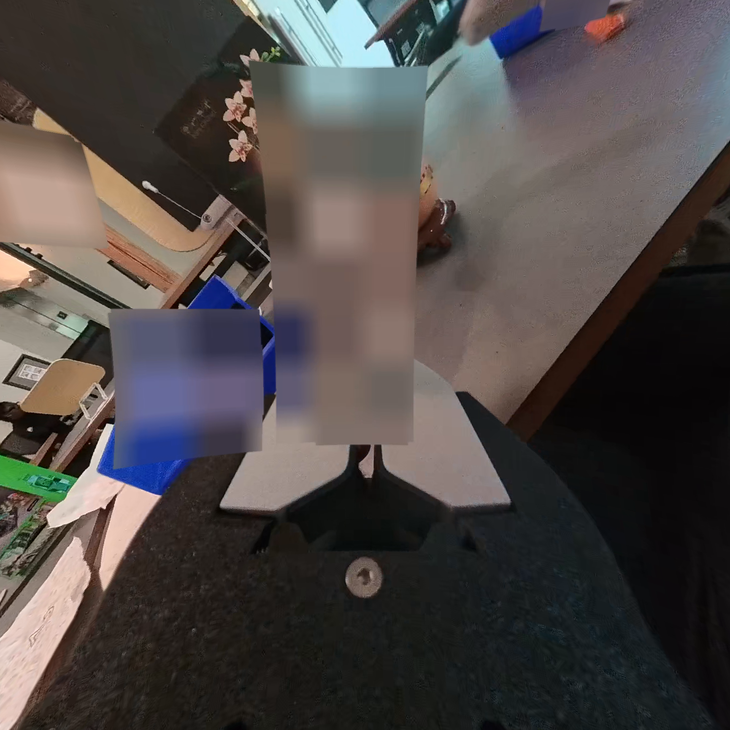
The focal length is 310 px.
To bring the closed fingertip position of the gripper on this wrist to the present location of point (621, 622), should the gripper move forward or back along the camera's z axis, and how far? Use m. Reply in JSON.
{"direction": "back", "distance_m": 0.097}

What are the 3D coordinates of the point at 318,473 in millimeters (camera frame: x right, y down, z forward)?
(-11, 25, 71)

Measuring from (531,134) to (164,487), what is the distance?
510mm

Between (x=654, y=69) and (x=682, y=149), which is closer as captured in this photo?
(x=682, y=149)

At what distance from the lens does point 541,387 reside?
169 millimetres

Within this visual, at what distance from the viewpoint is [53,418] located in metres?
2.83

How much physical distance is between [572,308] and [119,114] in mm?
599

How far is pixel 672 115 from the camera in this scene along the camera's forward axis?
0.20 metres

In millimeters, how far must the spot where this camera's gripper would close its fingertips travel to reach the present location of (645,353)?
266

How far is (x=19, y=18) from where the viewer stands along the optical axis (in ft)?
1.23

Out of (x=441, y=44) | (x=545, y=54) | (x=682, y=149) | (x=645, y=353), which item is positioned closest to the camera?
(x=682, y=149)

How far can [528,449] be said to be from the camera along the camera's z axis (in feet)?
0.25

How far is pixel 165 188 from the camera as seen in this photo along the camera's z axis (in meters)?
0.45

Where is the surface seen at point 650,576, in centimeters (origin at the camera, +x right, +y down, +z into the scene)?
(17.0, 12.6, 18.3)

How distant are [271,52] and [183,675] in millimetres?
562

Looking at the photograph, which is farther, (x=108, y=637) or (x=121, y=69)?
(x=121, y=69)

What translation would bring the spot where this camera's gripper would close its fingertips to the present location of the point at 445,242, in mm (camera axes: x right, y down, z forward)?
(75, -106, 143)

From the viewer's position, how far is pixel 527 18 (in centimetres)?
40.7

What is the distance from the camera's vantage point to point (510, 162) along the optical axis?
0.997 ft

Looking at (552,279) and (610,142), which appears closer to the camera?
(552,279)

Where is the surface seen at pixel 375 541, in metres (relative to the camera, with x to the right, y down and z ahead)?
(0.006, 0.102, 0.177)

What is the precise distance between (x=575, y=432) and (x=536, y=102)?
351mm

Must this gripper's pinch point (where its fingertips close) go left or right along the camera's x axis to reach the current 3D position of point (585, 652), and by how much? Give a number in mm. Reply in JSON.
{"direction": "right", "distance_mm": 30}

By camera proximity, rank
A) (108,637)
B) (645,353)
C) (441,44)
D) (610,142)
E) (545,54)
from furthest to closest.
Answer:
(441,44)
(545,54)
(645,353)
(610,142)
(108,637)

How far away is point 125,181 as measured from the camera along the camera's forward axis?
0.44 m

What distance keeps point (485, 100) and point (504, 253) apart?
0.35 meters

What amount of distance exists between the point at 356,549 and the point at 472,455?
0.14 m
